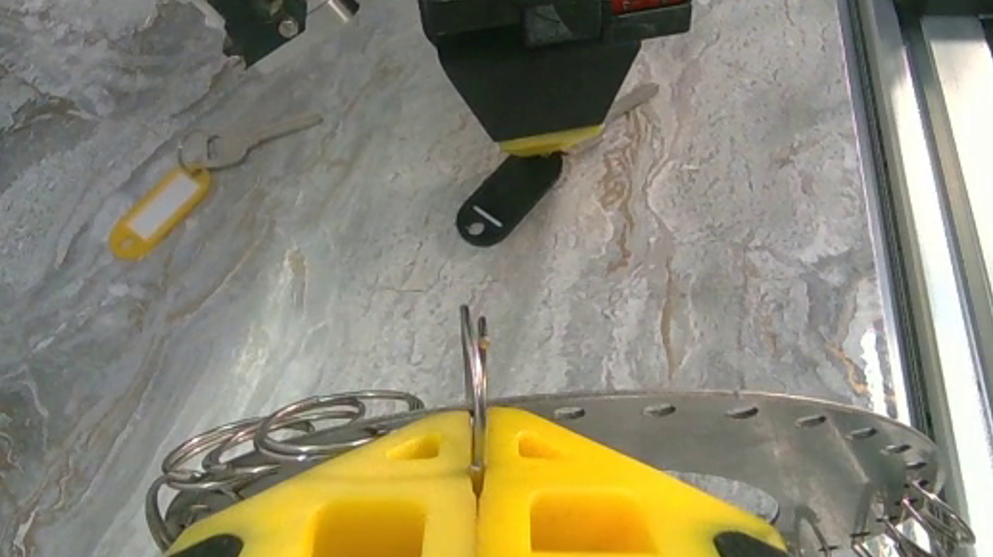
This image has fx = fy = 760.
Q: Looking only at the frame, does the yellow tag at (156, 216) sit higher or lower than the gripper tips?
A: Higher
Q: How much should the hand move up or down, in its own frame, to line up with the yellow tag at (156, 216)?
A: 2.9 inches down
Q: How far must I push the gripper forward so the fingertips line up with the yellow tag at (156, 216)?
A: 7.7 inches
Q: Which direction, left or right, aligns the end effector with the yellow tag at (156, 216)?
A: Left
